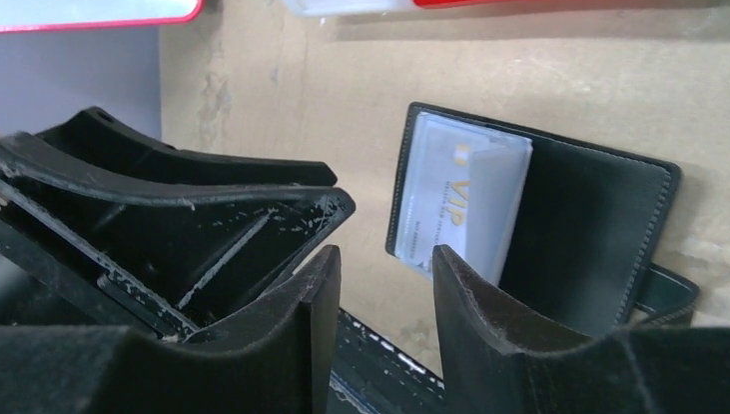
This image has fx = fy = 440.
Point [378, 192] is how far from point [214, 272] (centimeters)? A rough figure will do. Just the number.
16
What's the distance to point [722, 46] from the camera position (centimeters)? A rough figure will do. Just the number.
15
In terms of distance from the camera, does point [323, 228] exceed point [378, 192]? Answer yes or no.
no
